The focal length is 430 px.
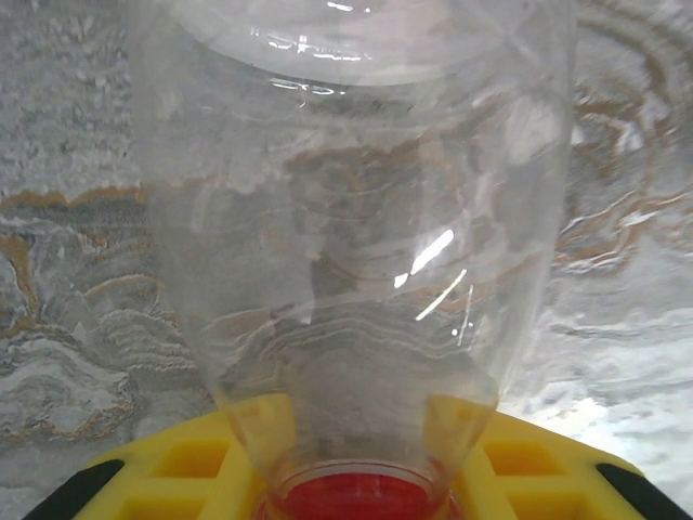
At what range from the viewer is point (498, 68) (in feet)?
0.375

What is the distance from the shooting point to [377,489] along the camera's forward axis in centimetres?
6.3

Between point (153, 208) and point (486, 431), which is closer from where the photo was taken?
point (486, 431)

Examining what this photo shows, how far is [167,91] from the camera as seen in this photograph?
0.103m

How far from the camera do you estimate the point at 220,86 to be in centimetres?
10.5

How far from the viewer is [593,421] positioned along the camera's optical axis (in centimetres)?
11.1

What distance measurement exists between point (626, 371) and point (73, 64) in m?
0.161

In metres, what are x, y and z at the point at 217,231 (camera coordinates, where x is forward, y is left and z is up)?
(0.102, 0.032, 0.007)

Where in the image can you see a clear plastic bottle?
(356, 239)

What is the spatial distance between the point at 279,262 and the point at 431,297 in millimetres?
39

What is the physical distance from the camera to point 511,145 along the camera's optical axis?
11.3 centimetres

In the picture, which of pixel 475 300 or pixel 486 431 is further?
pixel 475 300

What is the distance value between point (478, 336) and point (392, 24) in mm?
85

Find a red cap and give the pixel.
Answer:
[363, 504]

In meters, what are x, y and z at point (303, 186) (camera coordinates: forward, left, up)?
(0.106, 0.012, 0.018)

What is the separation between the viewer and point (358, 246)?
10.6 cm

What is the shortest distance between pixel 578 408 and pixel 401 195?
7.3 cm

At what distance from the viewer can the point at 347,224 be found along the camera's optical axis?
0.349ft
